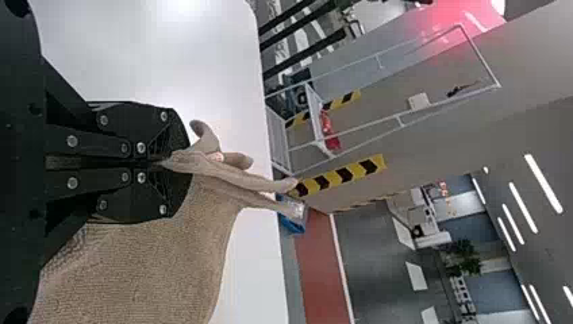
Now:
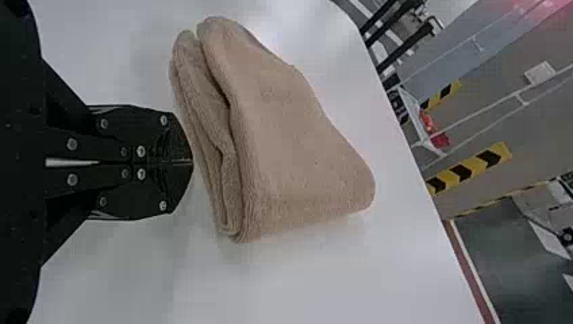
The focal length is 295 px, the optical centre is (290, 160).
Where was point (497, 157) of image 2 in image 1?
[375, 167]
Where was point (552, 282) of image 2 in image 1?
[395, 266]
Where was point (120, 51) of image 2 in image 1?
out of view
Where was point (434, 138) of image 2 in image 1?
[328, 140]
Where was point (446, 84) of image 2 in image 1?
[349, 91]
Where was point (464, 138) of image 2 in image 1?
[352, 145]
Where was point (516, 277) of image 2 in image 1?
[372, 264]
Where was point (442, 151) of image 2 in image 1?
[332, 154]
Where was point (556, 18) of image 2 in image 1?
[438, 58]
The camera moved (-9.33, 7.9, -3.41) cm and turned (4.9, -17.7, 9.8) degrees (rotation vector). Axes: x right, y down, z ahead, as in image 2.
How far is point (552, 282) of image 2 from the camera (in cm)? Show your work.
Match in image 1: (395, 266)
Lens distortion: small
Without the rotation = (395, 266) rotated by (-4.9, 17.7, -9.8) degrees = (546, 287)
Parallax in x = 546 - 552 = -6 px, too small to triangulate
Depth ≈ 411.9 cm
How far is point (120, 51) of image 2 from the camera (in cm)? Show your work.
Match in image 1: out of view, so can't triangulate
Depth ≈ 26.6 cm
